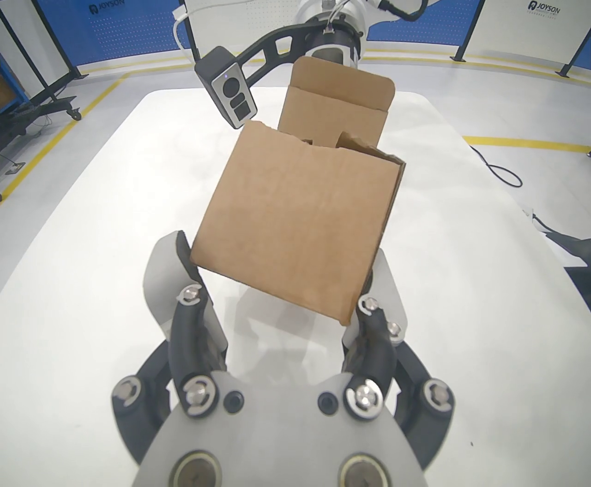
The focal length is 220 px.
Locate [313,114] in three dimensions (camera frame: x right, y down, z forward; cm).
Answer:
(2.4, -10.3, 16.9)

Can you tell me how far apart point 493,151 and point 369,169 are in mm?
1892

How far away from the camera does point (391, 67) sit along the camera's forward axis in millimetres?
2155

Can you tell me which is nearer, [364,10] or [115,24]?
[364,10]

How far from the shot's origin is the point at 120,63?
93.70 inches

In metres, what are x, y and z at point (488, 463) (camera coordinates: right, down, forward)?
(0.138, 0.145, 0.126)

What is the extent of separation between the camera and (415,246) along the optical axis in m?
0.229

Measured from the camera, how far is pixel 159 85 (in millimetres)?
2064

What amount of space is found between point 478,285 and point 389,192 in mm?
186

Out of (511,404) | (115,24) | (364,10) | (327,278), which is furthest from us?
(115,24)

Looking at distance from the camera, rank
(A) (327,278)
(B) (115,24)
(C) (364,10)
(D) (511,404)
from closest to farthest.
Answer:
1. (A) (327,278)
2. (D) (511,404)
3. (C) (364,10)
4. (B) (115,24)

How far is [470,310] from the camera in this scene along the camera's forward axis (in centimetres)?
18.9

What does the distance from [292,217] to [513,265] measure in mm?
264

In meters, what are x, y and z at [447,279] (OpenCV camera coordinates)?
(0.159, 0.031, 0.207)

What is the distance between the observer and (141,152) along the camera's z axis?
32.5cm

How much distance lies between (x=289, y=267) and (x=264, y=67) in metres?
0.238

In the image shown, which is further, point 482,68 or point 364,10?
point 482,68

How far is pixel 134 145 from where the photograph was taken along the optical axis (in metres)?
0.338

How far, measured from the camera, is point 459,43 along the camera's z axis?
2215mm

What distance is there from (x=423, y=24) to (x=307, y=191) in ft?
11.262

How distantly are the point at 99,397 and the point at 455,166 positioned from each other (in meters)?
0.479

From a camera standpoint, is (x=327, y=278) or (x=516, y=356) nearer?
(x=327, y=278)

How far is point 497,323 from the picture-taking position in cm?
18.2
